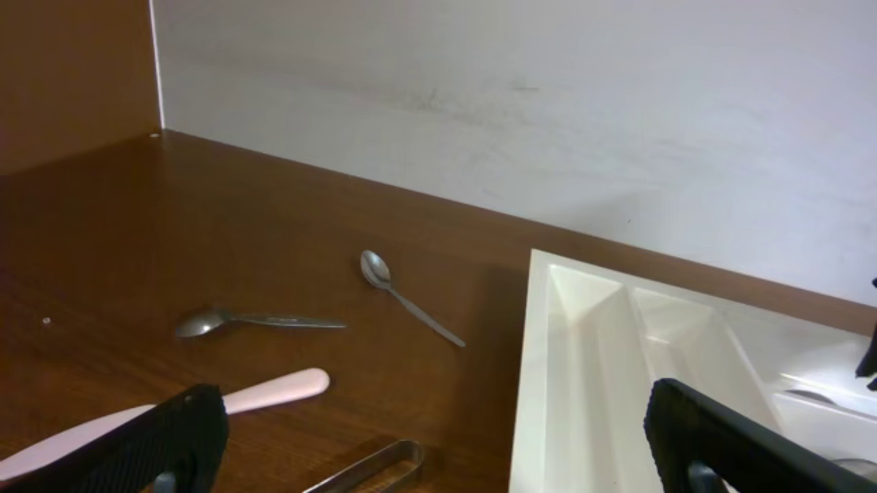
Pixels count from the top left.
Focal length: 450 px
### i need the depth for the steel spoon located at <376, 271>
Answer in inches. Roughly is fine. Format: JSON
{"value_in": 17}

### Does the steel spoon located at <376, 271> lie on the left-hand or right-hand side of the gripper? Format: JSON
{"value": "left"}

